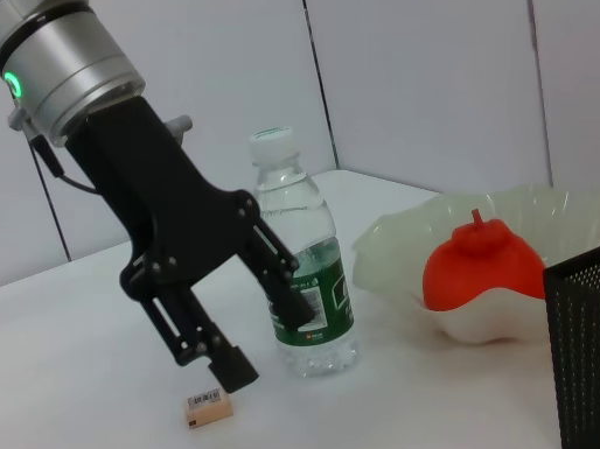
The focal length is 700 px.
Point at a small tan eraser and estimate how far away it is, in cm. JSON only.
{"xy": [208, 407], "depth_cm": 48.5}
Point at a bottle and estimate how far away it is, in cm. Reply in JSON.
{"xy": [321, 346], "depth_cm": 50.0}
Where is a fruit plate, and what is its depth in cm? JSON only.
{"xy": [563, 224], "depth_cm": 58.9}
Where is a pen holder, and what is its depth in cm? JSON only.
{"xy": [586, 302], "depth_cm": 32.6}
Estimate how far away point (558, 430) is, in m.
0.40
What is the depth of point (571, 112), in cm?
61.6
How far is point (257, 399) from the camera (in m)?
0.50
